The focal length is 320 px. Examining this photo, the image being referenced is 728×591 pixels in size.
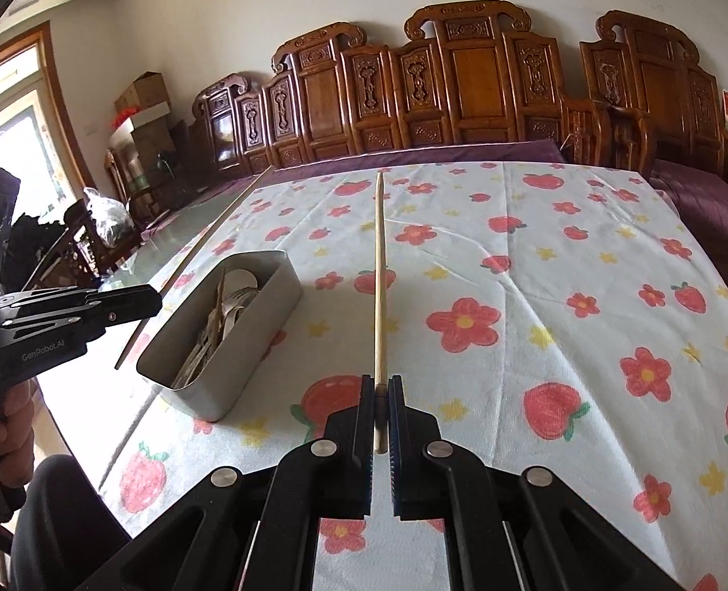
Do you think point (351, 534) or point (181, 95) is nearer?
point (351, 534)

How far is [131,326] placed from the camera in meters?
0.46

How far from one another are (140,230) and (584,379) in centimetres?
204.7

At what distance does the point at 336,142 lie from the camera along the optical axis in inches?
53.85

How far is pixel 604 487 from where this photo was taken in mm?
135

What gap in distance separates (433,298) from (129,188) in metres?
2.10

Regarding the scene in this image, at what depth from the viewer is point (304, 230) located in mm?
535

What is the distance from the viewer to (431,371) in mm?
254

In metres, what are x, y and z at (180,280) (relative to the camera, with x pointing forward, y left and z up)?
(0.535, 0.350, 0.031)

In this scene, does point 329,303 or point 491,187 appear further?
point 491,187

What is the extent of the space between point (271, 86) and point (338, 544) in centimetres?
178.6

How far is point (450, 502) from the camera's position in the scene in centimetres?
6.1

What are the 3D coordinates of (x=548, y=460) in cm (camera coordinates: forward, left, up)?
(16.7, -12.3, -11.0)

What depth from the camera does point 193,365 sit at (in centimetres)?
30.6

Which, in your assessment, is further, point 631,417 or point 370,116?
point 370,116

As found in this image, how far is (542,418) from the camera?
0.19 m

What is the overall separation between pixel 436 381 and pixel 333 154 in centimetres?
138.7

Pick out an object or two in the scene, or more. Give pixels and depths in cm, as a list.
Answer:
- metal tray (258,321): 31.1 cm
